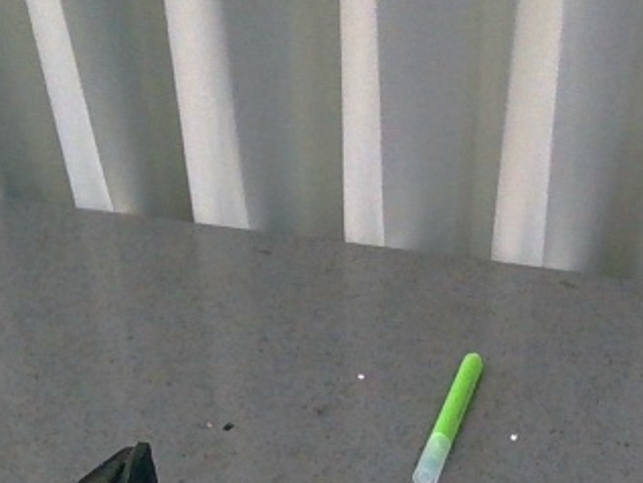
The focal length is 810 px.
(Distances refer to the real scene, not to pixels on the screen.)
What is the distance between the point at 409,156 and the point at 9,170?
0.444m

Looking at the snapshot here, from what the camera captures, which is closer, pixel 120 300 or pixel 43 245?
pixel 120 300

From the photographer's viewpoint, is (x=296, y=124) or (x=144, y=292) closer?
(x=144, y=292)

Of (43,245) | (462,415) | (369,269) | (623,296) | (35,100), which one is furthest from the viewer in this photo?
(35,100)

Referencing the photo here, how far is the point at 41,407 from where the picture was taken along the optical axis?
1.844 feet

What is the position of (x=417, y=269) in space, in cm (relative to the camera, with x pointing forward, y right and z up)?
(72.2, 8.7, -2.6)

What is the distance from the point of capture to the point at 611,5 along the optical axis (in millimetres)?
610

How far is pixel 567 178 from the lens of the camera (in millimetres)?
675

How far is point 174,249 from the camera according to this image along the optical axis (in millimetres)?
768

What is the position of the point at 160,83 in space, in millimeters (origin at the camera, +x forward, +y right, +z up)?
(799, -150, 148)

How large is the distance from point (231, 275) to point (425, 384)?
8.94 inches

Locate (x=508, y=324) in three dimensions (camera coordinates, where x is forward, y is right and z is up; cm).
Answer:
(63.9, 15.1, -6.7)

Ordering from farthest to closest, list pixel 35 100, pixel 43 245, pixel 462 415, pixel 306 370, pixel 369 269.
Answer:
pixel 35 100, pixel 43 245, pixel 369 269, pixel 306 370, pixel 462 415

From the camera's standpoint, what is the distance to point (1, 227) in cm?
82.0

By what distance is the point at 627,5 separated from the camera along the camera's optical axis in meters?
0.615

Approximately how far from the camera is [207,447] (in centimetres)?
51.8

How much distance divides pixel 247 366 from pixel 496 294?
22.6 cm

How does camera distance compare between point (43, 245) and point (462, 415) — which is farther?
point (43, 245)

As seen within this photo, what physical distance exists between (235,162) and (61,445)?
33.0cm

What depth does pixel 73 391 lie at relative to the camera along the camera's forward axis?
1.893 ft

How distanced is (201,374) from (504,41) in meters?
0.358

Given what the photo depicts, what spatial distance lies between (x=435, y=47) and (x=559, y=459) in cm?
35.8

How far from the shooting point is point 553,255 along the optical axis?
71.2 cm
